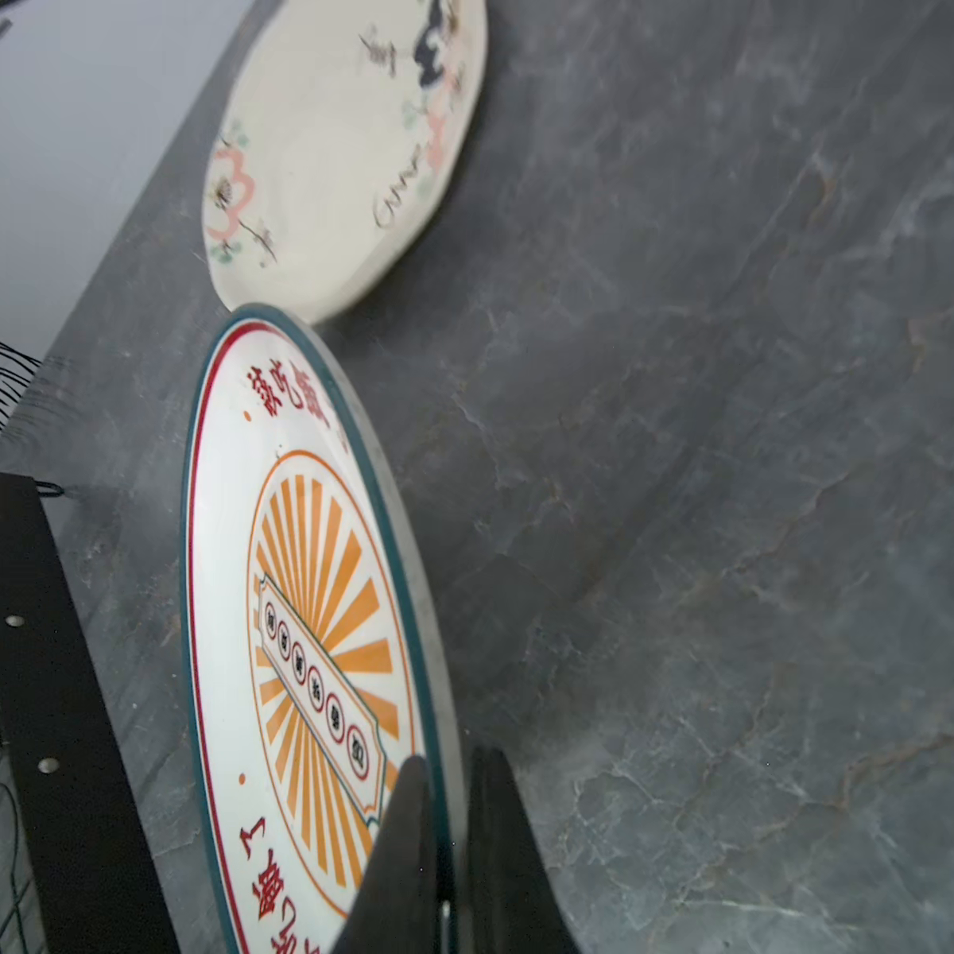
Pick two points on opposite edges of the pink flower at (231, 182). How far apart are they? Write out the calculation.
Actual size ≈ 5.6 cm
Endpoints: (222, 241), (237, 149)
Apparent size = √((237 - 222)² + (241 - 149)²) = 93 px
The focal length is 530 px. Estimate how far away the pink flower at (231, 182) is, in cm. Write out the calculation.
Distance from the camera = focal length × actual size / apparent size = 530 × 5.6 / 93 = 31.9 cm
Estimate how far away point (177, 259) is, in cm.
38.3
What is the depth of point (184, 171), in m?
0.397
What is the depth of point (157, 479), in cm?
35.6
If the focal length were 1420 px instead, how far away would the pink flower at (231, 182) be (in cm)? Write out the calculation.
Distance from the camera = focal length × actual size / apparent size = 1420 × 5.6 / 93 = 85.5 cm
